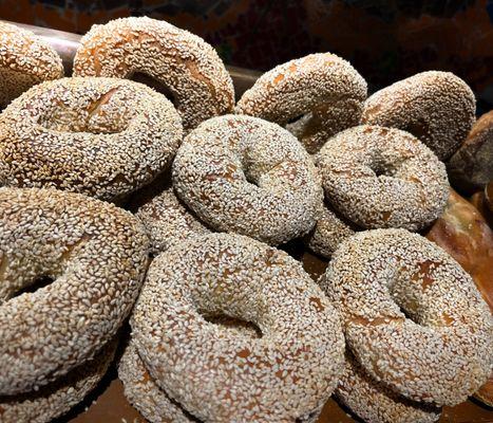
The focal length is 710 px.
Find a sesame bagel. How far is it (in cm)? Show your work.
Position in the image: (160, 63)
Edges: (87, 34), (232, 93)
Apparent size = sqrt((232 - 87)^2 + (93 - 34)^2) = 157 px
Actual size ≈ 10.8 cm
Distance = focal length * actual size / apparent size = 710 * 10.8 / 157 = 48.8 cm
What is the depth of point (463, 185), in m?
0.589
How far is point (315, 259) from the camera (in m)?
0.528
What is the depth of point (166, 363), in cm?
38.2
